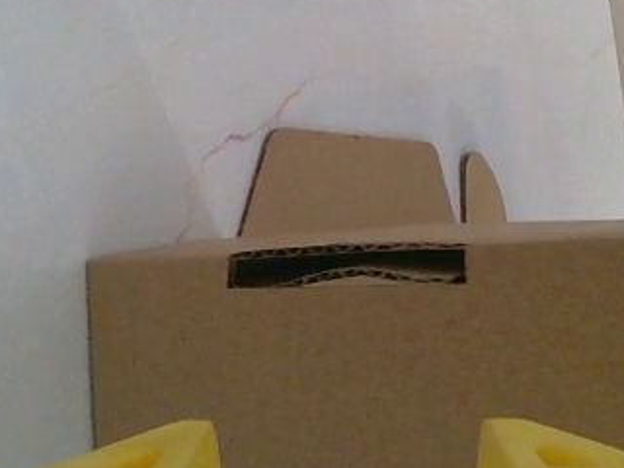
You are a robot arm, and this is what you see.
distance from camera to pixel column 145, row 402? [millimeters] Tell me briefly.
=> Roughly 192 mm.
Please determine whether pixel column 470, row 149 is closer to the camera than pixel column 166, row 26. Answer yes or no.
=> no
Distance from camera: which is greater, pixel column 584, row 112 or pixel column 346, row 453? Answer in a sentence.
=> It would be pixel column 584, row 112.
